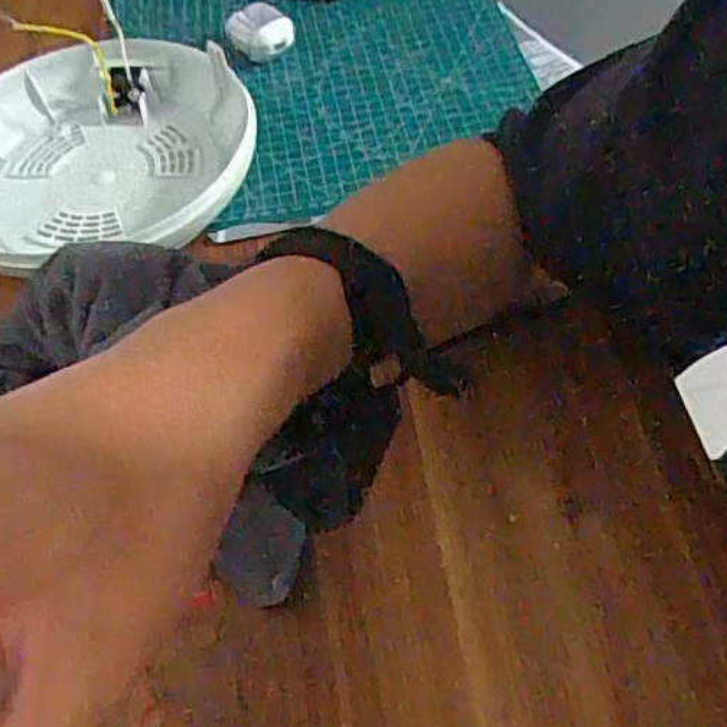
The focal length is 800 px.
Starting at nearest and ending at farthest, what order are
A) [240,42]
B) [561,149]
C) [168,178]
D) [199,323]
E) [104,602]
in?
1. [104,602]
2. [199,323]
3. [561,149]
4. [168,178]
5. [240,42]

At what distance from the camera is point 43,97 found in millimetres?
549

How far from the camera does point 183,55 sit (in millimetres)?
531

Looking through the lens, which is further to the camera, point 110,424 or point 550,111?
point 550,111

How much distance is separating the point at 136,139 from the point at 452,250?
271 millimetres

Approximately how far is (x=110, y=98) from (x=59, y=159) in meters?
0.054

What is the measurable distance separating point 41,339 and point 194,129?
0.194m

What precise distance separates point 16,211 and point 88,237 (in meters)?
0.060

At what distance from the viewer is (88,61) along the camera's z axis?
0.544 metres

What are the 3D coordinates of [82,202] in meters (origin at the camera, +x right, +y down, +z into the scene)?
(-0.174, -0.100, 0.495)

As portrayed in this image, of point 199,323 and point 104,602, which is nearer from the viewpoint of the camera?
point 104,602

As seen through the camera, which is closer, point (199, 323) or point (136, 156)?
point (199, 323)

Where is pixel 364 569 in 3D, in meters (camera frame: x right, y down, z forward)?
(0.000, 0.089, 0.350)

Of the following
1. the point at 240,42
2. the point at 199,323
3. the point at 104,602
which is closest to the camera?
the point at 104,602

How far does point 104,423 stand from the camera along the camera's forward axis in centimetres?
17.0

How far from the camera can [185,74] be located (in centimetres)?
53.4

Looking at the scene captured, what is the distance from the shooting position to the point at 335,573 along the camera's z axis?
34.8cm

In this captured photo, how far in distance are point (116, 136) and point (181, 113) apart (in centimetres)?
4.6

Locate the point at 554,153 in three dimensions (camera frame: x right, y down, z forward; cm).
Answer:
(8.1, -8.9, 34.2)

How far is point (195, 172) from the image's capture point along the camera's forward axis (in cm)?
50.0

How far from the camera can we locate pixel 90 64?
1.787 ft

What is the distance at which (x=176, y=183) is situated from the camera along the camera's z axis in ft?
1.629

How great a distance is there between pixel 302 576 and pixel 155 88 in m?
0.358
